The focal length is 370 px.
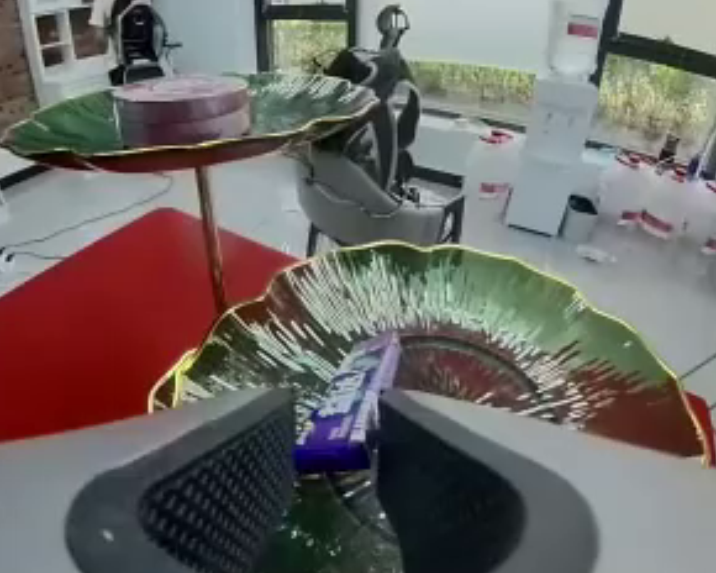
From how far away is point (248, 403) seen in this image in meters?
0.10

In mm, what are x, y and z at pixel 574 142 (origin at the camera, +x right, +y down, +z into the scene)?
(1100, -681, 1639)

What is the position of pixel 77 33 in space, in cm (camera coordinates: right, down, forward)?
(-229.4, -194.8, 209.9)

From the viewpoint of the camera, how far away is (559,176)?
177.9 cm

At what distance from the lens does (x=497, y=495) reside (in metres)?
0.07

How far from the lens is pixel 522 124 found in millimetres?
2335

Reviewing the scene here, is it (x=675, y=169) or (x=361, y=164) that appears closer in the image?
(x=361, y=164)

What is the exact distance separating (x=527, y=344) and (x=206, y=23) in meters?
3.57

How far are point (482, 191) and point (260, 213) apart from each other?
4.345 feet

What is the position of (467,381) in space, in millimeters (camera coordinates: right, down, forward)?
(49, 44, 169)

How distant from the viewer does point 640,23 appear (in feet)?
5.20

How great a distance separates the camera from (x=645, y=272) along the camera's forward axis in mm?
1768

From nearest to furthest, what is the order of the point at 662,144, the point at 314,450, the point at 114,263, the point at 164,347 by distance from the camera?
the point at 314,450 → the point at 164,347 → the point at 114,263 → the point at 662,144

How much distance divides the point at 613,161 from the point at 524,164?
543 mm

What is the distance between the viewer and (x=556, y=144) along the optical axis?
168.7 cm

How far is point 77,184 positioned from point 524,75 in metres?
3.38

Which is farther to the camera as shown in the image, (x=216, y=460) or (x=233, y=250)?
(x=233, y=250)

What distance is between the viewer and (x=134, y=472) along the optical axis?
65mm

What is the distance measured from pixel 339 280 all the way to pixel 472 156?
6.403 ft

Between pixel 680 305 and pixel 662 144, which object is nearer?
pixel 680 305

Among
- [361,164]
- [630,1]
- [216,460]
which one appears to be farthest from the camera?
[630,1]

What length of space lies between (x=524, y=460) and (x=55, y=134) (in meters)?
0.21

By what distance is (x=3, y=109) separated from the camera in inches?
78.23
